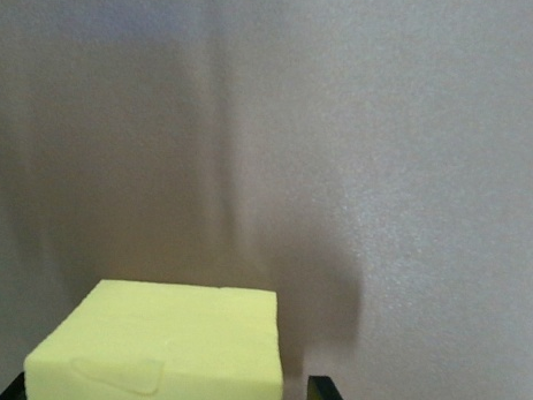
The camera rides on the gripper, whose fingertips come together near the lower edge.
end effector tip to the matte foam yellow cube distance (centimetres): 6.5
